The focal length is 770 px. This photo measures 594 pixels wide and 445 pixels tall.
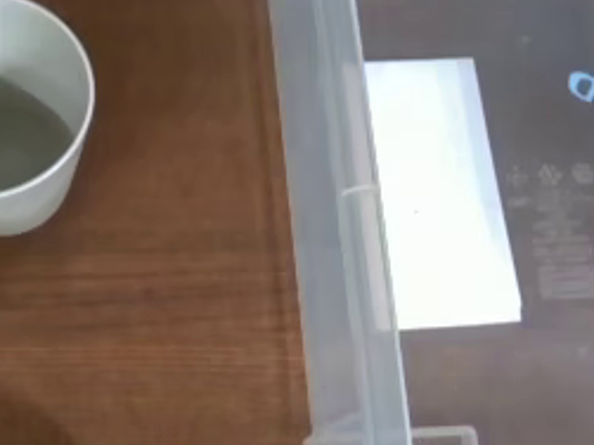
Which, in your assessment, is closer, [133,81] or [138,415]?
[138,415]

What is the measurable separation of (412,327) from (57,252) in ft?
0.509

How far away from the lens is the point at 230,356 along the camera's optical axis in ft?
1.061

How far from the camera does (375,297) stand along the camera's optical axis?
0.664 ft

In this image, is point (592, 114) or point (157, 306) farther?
point (592, 114)

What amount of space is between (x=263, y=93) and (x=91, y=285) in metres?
0.120

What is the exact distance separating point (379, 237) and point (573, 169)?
0.680 feet

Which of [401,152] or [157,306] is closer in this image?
[157,306]

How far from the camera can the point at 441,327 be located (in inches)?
13.69

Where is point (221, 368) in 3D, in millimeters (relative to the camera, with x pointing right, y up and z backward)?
(-32, -61, -321)

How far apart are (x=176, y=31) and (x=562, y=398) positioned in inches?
9.24

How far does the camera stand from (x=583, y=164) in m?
0.386

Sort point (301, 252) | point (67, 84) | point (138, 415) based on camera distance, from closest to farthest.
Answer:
point (67, 84)
point (138, 415)
point (301, 252)

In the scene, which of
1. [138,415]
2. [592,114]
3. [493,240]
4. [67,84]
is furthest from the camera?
[592,114]

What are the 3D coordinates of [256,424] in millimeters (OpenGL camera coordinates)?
(-17, -83, -318)

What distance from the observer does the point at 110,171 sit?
333mm

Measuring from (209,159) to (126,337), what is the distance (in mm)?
88

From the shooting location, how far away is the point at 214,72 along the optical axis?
0.359 metres

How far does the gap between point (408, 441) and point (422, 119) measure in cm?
20.7

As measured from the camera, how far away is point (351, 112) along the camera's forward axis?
216 mm

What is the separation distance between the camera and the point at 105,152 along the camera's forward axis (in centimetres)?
33.5

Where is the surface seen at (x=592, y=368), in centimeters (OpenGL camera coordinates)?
(12.4, -6.3, -36.0)

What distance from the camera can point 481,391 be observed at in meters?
0.344
